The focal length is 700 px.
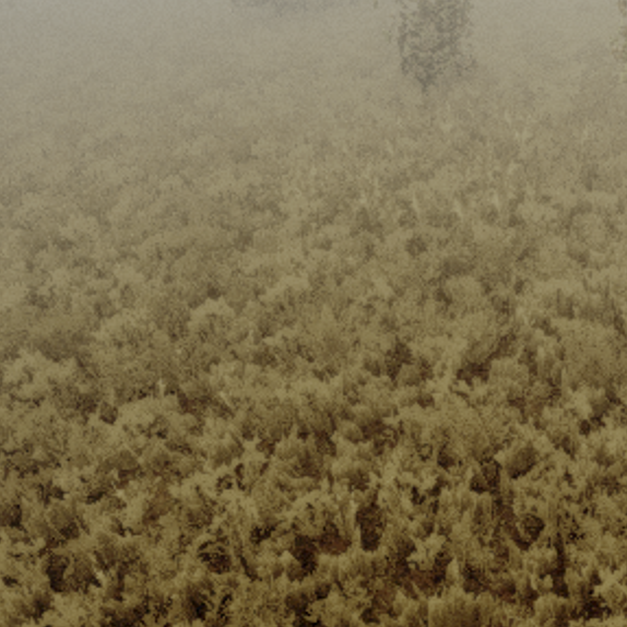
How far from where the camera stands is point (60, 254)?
417 inches

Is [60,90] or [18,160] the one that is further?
[60,90]

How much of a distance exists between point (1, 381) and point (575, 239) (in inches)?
294

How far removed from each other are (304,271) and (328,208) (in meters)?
2.48

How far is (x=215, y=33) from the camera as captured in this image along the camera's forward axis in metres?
24.7

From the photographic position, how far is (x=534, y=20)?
64.2 ft

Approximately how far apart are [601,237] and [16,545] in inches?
281

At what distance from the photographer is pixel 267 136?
13.6 metres

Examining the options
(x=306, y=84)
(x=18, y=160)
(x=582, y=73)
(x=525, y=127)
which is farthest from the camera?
(x=306, y=84)

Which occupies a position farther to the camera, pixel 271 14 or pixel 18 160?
pixel 271 14

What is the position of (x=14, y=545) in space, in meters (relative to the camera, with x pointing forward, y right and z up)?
(6.08, -2.34, -1.84)

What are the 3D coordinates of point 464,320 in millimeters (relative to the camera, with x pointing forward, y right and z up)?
(7238, 1624, -60)

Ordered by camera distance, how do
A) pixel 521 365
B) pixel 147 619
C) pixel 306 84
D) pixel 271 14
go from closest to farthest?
1. pixel 147 619
2. pixel 521 365
3. pixel 306 84
4. pixel 271 14

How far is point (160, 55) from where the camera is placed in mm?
21905

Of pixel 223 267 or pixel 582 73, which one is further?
pixel 582 73

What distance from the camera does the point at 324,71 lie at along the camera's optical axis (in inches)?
700

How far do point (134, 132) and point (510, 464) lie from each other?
1293cm

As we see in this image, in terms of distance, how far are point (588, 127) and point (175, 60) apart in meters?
15.2

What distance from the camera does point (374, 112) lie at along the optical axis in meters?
14.3

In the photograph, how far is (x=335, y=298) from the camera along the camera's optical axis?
8.75 m

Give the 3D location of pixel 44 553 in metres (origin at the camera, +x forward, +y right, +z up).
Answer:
(6.57, -2.28, -2.08)

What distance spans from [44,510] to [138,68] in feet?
54.7

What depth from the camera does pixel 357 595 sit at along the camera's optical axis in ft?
17.6
